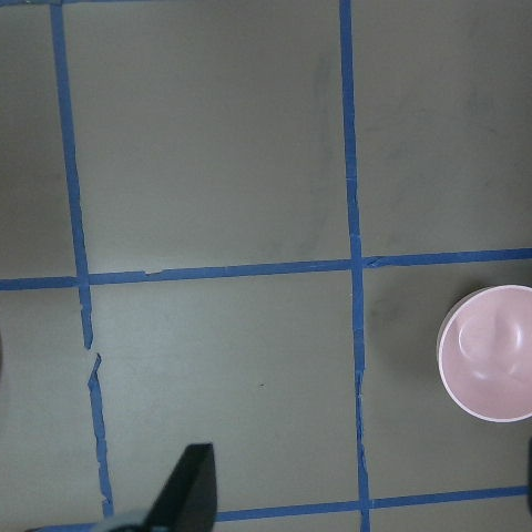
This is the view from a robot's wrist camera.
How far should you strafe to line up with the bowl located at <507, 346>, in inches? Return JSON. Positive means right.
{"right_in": 5.9}
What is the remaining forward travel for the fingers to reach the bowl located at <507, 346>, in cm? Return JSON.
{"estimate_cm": 31.8}
